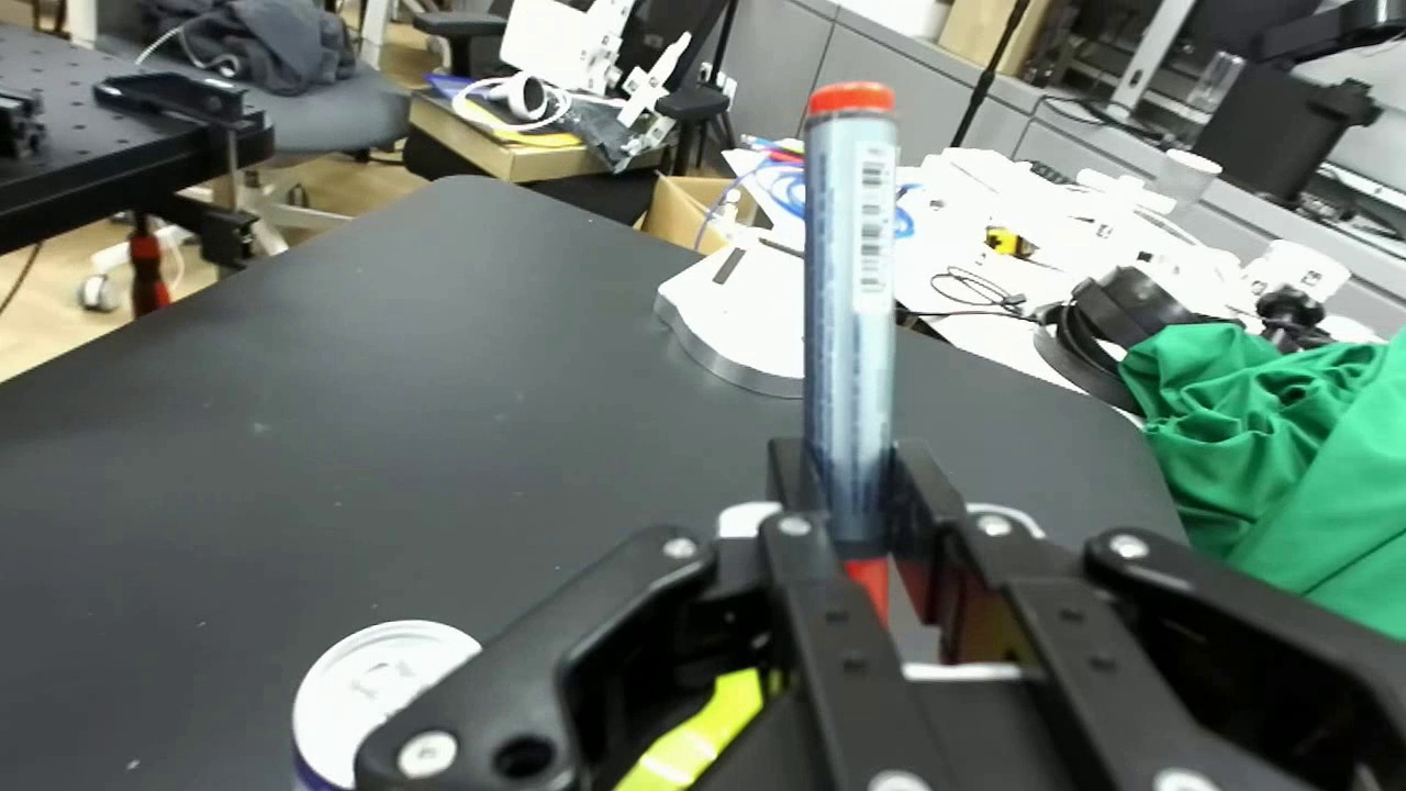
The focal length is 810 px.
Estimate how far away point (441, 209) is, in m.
0.715
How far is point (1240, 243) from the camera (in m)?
1.774
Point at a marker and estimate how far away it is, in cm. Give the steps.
Position in the image: (849, 318)
Edges: (804, 349), (894, 350)
Apparent size = √((894 − 804)² + (350 − 349)²) = 90 px
True size ≈ 1.8 cm
Distance from the camera = focal length × true size / apparent size = 810 × 1.8 / 90 = 16.2 cm
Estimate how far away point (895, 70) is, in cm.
249.7
